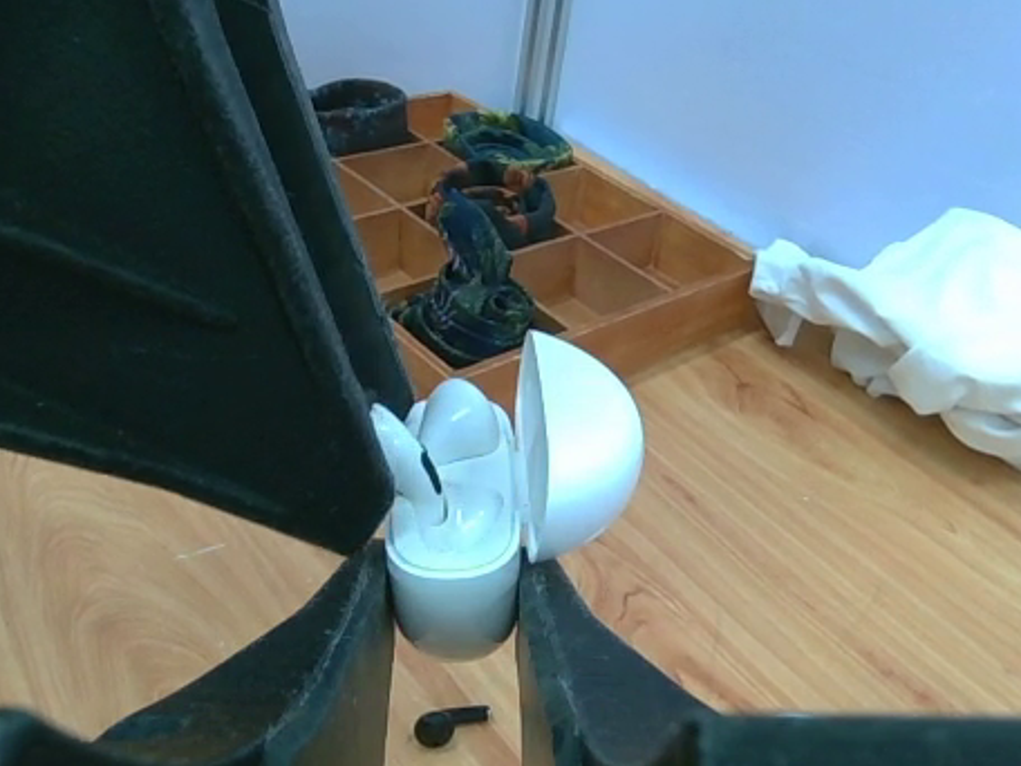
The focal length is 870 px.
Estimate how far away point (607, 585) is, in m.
0.410
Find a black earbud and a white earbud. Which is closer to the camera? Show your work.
Black earbud: pixel (435, 726), depth: about 33.4 cm
White earbud: pixel (460, 428), depth: about 14.3 cm
Compare the depths: 14.3 < 33.4
Closer: white earbud
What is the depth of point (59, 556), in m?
0.385
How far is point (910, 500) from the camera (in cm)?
48.2
